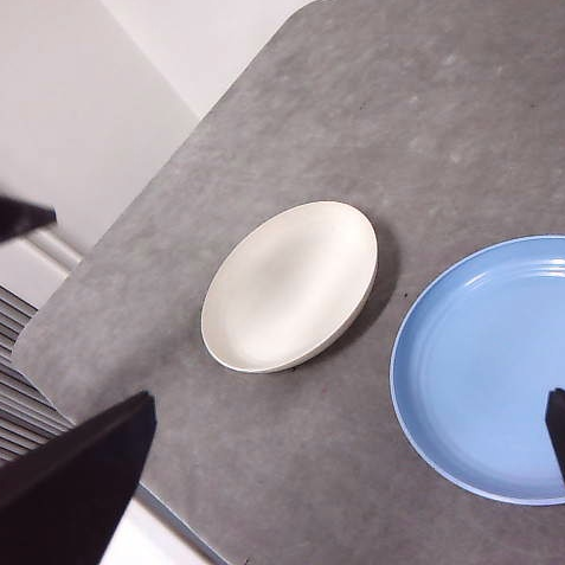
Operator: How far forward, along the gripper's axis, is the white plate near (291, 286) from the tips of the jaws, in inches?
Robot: 15.3 in
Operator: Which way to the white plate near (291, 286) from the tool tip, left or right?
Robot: left
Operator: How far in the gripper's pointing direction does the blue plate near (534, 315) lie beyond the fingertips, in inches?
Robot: 10.1 in
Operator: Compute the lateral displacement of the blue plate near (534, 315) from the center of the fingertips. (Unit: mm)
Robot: right: 137 mm
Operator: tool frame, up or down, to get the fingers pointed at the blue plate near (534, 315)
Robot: down
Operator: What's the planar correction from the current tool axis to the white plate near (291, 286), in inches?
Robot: left: 2.3 in, then down: 5.0 in
